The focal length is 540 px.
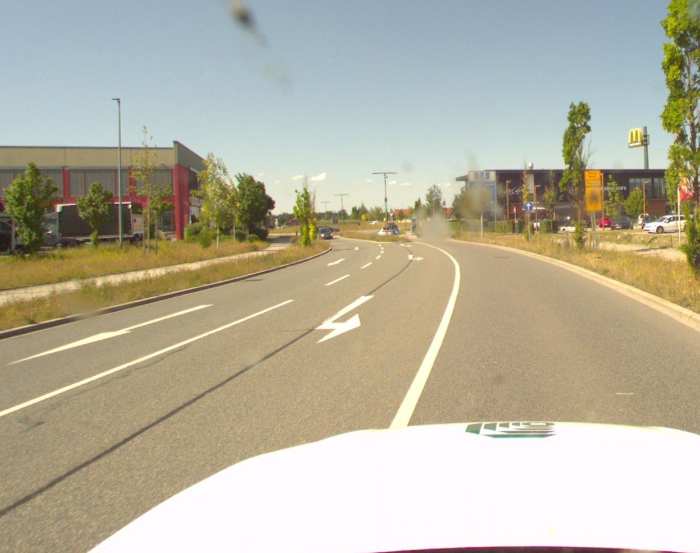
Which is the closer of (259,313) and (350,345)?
(350,345)

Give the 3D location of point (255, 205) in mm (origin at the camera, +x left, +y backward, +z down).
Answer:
(9670, -65774, -7979)

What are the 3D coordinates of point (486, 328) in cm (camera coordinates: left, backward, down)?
(-196, -768, 77)

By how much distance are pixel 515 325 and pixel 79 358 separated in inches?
224

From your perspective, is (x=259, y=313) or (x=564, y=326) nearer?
(x=564, y=326)

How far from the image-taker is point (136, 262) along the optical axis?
2590 cm

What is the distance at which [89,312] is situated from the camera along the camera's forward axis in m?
13.0

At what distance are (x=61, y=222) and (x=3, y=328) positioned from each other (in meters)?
37.0

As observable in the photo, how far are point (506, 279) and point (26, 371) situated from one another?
33.3 feet

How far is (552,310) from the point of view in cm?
877

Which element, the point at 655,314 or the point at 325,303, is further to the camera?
the point at 325,303

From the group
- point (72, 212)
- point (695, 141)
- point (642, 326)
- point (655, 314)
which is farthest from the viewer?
point (72, 212)

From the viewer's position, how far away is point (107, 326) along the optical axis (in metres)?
11.5

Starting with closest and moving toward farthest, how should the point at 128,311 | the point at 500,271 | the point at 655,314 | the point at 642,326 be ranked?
the point at 642,326 < the point at 655,314 < the point at 128,311 < the point at 500,271

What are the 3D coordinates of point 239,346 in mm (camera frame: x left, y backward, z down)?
(1291, -7830, 865)

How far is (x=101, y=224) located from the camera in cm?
4140

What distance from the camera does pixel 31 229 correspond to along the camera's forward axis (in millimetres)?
34118

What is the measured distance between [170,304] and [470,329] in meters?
8.51

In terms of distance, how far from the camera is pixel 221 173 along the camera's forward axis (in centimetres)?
4443

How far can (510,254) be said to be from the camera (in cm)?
2497

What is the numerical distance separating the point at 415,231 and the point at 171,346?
69.8 meters

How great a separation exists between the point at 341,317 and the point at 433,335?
2385 millimetres

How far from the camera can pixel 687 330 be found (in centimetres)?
663
